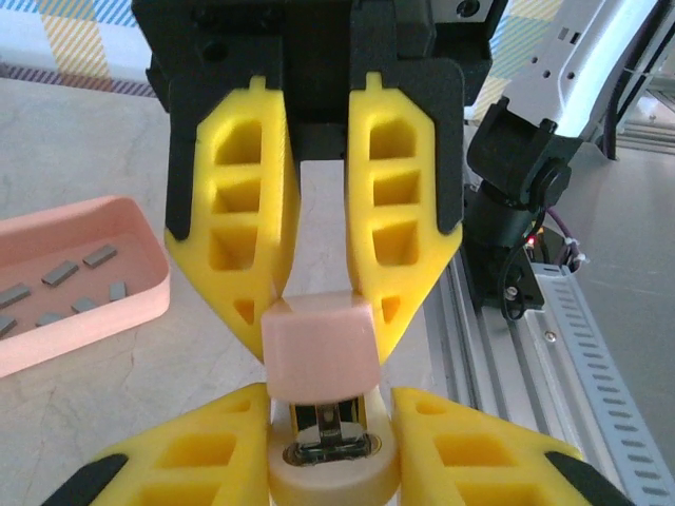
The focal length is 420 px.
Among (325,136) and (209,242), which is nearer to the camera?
(209,242)

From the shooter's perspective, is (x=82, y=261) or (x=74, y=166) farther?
(x=74, y=166)

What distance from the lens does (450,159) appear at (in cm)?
9.3

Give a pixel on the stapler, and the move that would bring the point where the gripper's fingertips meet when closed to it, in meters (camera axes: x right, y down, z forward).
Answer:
[319, 353], offset (-0.003, -0.018, -0.020)

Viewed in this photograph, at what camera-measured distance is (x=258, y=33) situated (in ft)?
0.33

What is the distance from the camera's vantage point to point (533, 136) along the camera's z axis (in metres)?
0.35

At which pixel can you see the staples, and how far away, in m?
(60, 274), 0.357 m

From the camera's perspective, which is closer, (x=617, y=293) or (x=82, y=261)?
(x=82, y=261)

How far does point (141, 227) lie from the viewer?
383 mm

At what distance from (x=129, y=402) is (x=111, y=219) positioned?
0.18 metres

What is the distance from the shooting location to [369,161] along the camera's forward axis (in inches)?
3.67

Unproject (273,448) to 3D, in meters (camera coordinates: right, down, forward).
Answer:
(-0.011, 0.036, 0.076)

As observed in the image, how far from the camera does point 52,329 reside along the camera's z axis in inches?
11.10

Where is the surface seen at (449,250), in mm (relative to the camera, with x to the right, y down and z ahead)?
(27, -1, 93)

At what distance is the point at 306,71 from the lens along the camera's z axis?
0.12 meters

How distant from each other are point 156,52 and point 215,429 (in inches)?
3.51

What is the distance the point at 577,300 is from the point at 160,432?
446 millimetres

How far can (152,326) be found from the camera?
13.34 inches

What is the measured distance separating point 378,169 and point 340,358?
4.3 cm
